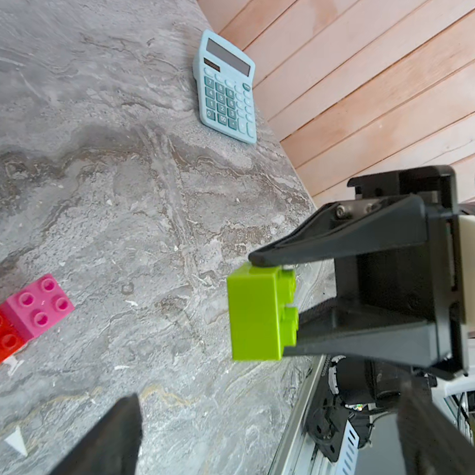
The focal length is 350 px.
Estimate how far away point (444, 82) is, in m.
0.582
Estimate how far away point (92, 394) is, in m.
0.282
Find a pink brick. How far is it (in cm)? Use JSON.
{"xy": [40, 304], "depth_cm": 24.5}
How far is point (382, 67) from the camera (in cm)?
60.7
